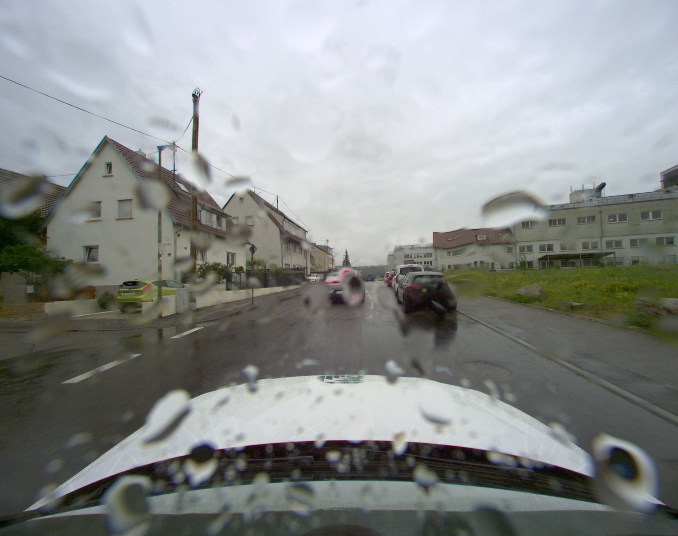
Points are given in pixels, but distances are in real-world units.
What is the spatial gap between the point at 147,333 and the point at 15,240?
1449 centimetres

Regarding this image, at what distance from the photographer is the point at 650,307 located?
6.07 m

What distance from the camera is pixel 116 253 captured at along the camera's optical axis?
17047mm

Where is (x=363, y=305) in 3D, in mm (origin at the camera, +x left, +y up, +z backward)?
(-1046, -1606, -12304)

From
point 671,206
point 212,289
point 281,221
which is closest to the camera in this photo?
point 212,289

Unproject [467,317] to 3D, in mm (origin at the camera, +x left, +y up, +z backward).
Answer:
(-4003, -1510, -8955)

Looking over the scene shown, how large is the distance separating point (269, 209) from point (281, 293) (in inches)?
739

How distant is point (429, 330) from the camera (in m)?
9.51

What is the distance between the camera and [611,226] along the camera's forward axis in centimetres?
5361

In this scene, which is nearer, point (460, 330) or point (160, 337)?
point (460, 330)

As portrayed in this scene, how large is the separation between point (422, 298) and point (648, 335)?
5152 mm

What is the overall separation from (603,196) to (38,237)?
81.4 m

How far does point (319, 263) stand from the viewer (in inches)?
2722

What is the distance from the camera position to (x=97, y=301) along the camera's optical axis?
1644cm

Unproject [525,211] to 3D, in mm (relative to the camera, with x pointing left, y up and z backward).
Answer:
(-39353, 11810, -60658)

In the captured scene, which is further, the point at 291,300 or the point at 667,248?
the point at 667,248

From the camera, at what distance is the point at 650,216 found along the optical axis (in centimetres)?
5206

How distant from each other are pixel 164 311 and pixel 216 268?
614 cm

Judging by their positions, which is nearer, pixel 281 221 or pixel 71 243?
pixel 71 243

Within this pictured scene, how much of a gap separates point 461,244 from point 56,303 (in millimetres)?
63160

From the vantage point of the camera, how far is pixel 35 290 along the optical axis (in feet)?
47.1

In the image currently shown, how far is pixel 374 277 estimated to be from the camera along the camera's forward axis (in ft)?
178

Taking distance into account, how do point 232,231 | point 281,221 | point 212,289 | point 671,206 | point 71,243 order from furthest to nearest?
point 671,206
point 281,221
point 232,231
point 71,243
point 212,289
